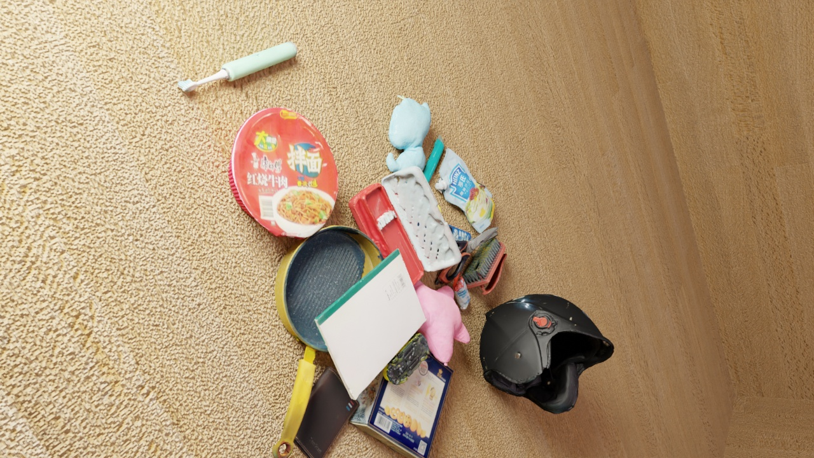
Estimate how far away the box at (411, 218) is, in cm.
103.5
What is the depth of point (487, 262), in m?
1.27
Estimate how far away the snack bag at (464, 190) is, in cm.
128.3
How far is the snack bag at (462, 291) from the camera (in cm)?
122.1
